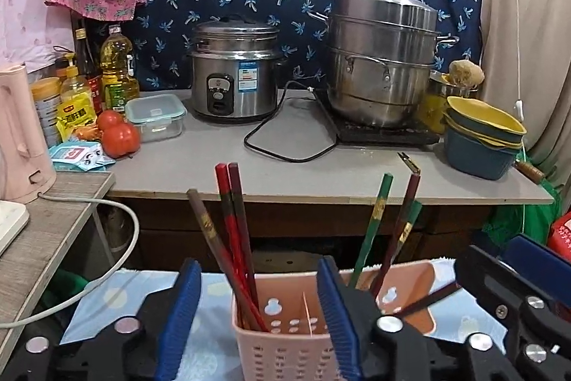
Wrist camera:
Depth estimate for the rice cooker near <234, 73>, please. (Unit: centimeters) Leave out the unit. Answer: 75.5
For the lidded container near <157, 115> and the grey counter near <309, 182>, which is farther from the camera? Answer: lidded container
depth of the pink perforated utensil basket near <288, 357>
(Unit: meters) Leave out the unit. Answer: 0.234
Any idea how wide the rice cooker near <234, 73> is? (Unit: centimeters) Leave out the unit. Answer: 22.2
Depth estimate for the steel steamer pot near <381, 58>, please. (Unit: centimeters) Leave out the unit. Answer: 63.9
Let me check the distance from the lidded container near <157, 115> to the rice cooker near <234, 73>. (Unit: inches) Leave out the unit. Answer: 8.5
